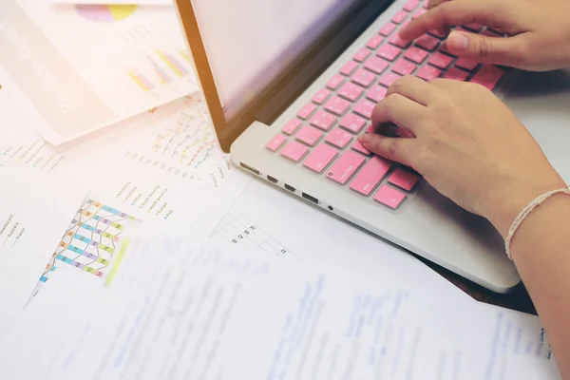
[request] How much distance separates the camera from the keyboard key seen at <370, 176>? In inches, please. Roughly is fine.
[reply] About 22 in.
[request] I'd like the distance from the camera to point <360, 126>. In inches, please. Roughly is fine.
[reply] About 23 in.
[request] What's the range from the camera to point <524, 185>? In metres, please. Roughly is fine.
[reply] About 0.50 m.
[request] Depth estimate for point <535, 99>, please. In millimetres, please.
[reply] About 595 mm.
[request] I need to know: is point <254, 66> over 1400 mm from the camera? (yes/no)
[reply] No.
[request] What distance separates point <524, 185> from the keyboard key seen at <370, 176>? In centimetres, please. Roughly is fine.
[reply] About 11 cm.
